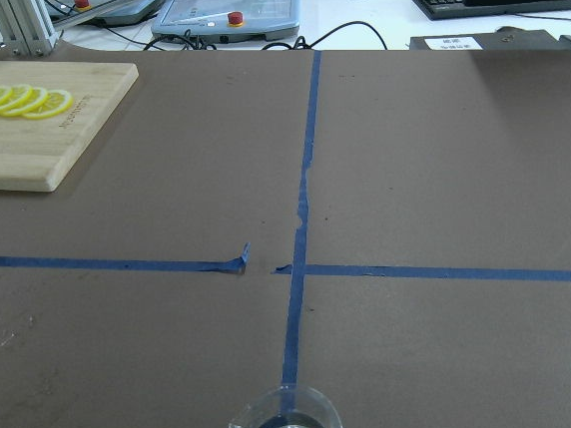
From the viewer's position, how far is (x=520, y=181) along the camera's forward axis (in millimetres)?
427

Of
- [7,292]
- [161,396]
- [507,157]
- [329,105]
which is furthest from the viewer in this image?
[329,105]

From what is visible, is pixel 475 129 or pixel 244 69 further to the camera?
pixel 244 69

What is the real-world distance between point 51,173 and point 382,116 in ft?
1.133

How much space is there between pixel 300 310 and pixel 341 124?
25.0 centimetres

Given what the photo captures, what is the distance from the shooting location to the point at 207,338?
0.319 m

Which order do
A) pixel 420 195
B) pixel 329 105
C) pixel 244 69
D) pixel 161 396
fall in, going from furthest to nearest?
pixel 244 69, pixel 329 105, pixel 420 195, pixel 161 396

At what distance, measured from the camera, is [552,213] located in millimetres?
394

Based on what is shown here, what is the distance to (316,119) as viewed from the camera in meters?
0.519

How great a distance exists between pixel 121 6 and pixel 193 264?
2.689 ft

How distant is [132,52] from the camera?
662 millimetres

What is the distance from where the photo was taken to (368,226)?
1.284ft

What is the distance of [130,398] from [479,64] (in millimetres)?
564

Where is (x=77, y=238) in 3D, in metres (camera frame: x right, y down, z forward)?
(-0.176, 0.021, 0.396)

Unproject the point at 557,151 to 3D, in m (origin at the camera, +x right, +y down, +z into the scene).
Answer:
(0.275, -0.064, 0.458)

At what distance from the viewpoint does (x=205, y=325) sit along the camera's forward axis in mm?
327

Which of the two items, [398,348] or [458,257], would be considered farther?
[458,257]

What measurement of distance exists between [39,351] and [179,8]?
86.5cm

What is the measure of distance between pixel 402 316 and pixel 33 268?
0.290m

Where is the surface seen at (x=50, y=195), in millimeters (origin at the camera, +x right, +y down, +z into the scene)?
(-221, -18, 441)

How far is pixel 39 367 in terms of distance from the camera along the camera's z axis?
30.9cm

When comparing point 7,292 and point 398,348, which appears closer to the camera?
point 398,348

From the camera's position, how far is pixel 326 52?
25.23 inches
